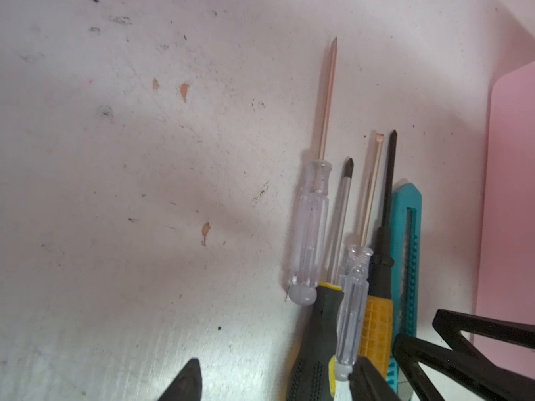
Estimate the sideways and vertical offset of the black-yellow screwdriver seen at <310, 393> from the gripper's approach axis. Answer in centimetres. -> 1.9 centimetres right, then 4.5 centimetres down
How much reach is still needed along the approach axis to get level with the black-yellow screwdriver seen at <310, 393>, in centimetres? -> 2.3 centimetres
